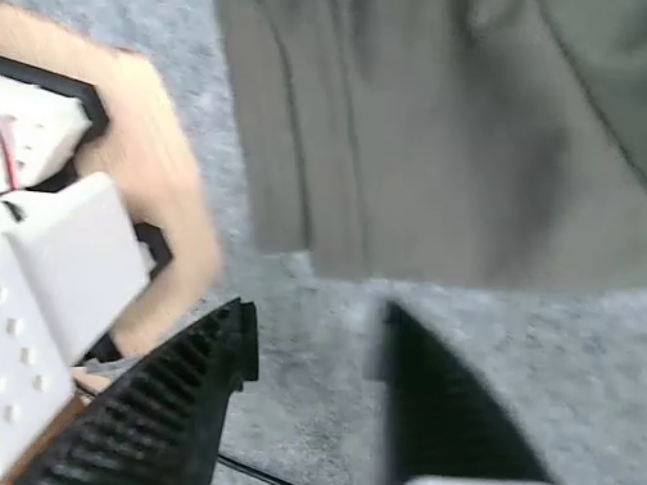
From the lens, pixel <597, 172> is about 16cm away.
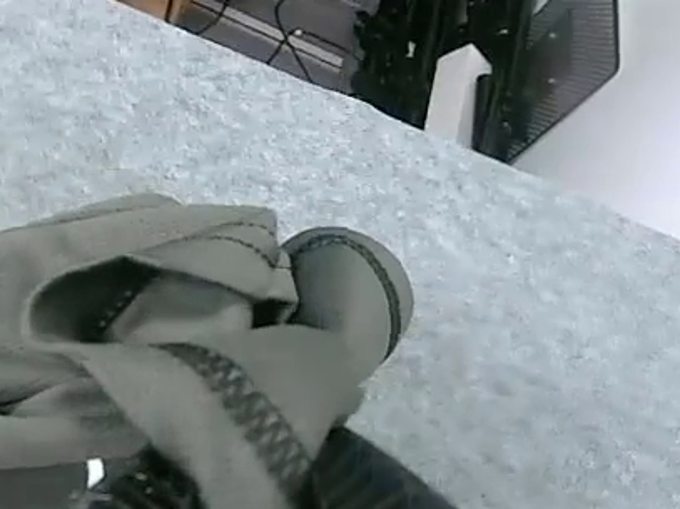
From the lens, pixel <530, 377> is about 38cm away.
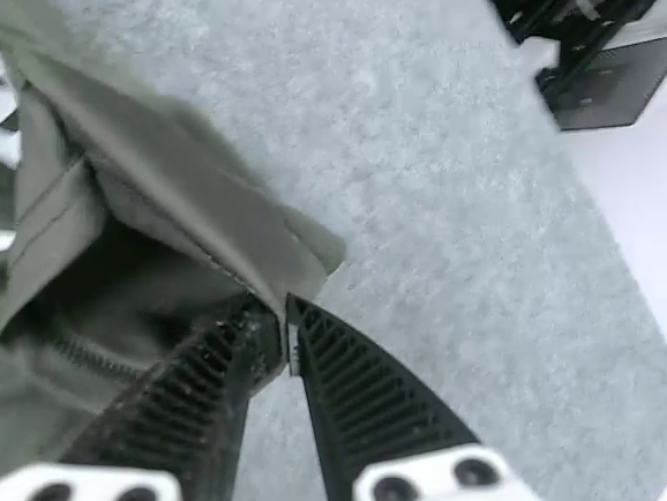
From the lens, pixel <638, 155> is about 76cm away.
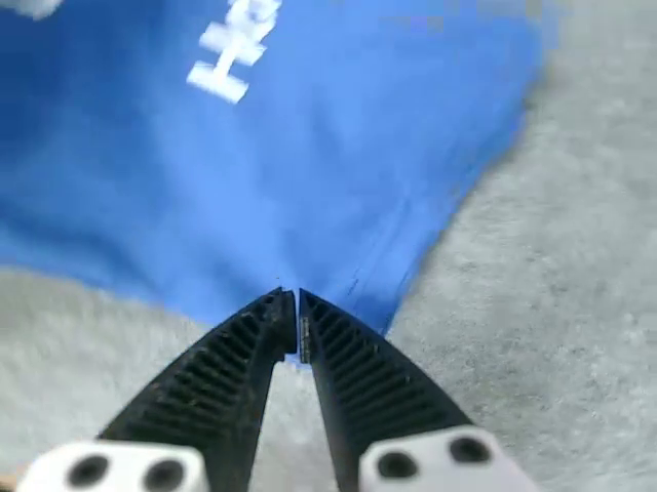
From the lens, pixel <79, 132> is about 18cm away.
